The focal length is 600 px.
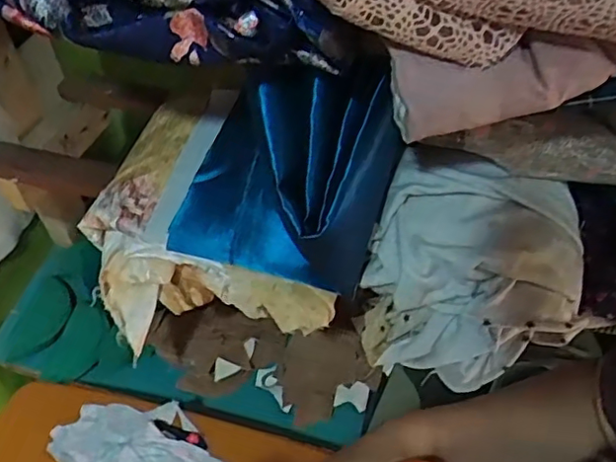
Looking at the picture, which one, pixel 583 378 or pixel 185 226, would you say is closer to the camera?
pixel 583 378

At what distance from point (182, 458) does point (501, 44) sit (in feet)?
1.595

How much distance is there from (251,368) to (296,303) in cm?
26.5

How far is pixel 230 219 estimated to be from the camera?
54.5 centimetres

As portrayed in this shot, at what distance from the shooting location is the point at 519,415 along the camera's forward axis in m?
0.391

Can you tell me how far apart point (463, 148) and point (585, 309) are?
0.179 metres

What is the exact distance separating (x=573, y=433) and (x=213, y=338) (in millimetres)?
483

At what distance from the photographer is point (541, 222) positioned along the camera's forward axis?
1.640 feet

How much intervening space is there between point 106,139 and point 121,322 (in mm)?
550

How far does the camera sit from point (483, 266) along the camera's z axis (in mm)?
479

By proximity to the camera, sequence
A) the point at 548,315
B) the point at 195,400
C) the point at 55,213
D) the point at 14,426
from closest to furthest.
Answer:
the point at 548,315
the point at 14,426
the point at 195,400
the point at 55,213

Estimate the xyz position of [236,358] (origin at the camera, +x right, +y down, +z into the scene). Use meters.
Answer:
(-0.093, 0.166, 0.777)

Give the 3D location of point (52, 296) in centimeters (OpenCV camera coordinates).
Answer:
(-35.1, 9.0, 82.4)

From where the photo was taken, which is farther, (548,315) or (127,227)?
(127,227)

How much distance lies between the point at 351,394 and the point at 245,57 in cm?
47.2

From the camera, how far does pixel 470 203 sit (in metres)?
0.509

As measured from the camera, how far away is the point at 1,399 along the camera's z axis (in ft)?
2.911

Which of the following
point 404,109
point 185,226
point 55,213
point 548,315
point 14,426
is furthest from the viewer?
point 55,213

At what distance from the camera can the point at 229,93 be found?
611 millimetres

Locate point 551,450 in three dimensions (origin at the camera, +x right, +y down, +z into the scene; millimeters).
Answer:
(160, 145, 394)

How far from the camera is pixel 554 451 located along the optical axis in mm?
395

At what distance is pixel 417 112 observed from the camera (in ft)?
1.266

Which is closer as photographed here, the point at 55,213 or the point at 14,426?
the point at 14,426
